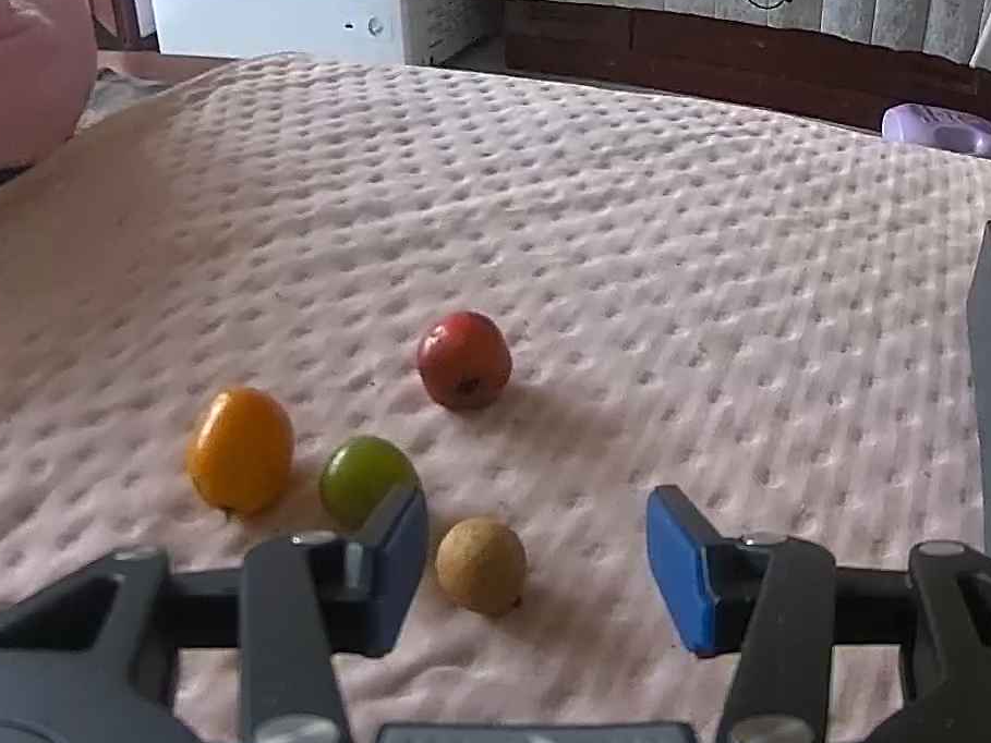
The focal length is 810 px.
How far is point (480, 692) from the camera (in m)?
0.182
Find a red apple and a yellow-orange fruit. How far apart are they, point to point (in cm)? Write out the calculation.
Red apple: pixel (463, 357), depth ≈ 25.7 cm
Yellow-orange fruit: pixel (241, 450), depth ≈ 21.9 cm
Gap across the image ≈ 6.7 cm
Depth gap = 25.7 - 21.9 = 3.8 cm
Total distance = sqrt(gap across the image^2 + depth gap^2) = sqrt(6.7^2 + 3.8^2) = 7.7 cm
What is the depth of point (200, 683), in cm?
17.8
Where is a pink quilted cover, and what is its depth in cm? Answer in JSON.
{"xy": [632, 203], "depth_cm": 38.9}
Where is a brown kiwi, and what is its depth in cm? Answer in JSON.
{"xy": [481, 564], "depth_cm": 19.6}
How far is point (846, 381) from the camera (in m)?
0.275
